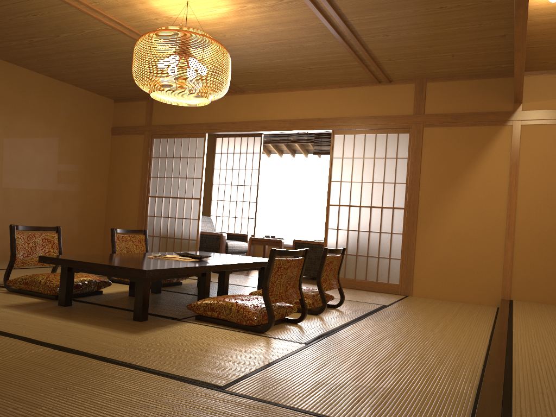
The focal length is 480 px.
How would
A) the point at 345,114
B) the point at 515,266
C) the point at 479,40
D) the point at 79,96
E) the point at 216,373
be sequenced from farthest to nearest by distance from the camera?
the point at 79,96 > the point at 345,114 > the point at 515,266 > the point at 479,40 > the point at 216,373

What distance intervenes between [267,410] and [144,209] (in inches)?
232

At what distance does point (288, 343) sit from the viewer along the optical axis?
2853 mm

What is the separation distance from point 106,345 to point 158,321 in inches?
27.0

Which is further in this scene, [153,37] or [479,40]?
[479,40]

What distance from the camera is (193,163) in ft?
34.6

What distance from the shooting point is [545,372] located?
7.42 ft

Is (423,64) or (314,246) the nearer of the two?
(423,64)

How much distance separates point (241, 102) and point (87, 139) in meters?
2.48

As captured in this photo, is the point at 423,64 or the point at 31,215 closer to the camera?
the point at 423,64

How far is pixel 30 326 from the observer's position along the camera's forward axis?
9.26ft

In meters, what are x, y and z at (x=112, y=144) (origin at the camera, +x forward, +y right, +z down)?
(7.63, -2.63, -1.17)

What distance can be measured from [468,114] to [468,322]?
2435 millimetres

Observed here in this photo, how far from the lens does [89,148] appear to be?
23.8 ft

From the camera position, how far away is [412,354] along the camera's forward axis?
279 centimetres

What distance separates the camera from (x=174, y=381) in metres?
2.04

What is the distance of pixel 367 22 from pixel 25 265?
3.59m

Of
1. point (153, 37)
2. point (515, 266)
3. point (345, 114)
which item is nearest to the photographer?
point (153, 37)

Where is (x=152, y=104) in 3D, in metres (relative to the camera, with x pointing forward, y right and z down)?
(7.29, -1.90, -1.72)

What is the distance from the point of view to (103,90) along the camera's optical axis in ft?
23.4

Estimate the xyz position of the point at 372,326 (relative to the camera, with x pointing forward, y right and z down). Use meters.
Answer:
(3.55, 0.69, 0.80)

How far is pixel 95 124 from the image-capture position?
289 inches

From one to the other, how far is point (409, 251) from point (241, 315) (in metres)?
2.98
